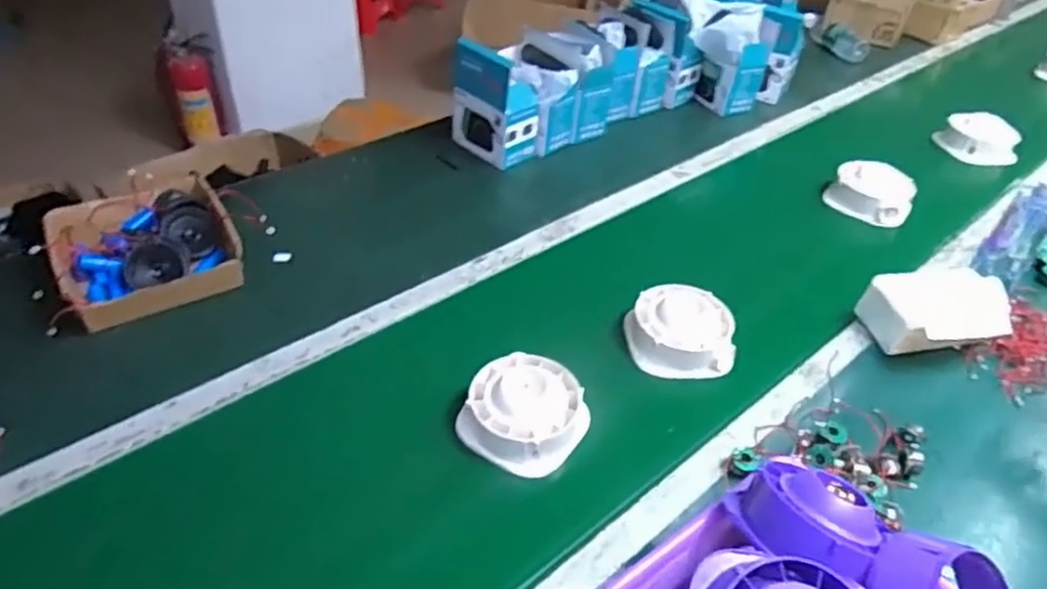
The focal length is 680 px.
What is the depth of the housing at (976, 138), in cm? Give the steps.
Endpoints: (931, 136), (1017, 155)
True size ≈ 18.6 cm
Size in pixels = √((1017 − 931)² + (155 − 136)²) = 88 px
Depth = focal length × true size ÷ size in pixels = 680 × 18.6 ÷ 88 = 143.7 cm
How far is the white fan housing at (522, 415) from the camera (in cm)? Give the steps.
Endpoints: (471, 380), (578, 445)
True size ≈ 14.8 cm
Size in pixels = √((578 − 471)² + (445 − 380)²) = 125 px
Depth = focal length × true size ÷ size in pixels = 680 × 14.8 ÷ 125 = 80.5 cm
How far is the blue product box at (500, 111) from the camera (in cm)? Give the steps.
Endpoints: (498, 50), (494, 166)
True size ≈ 20.6 cm
Size in pixels = √((498 − 494)² + (166 − 50)²) = 116 px
Depth = focal length × true size ÷ size in pixels = 680 × 20.6 ÷ 116 = 120.8 cm
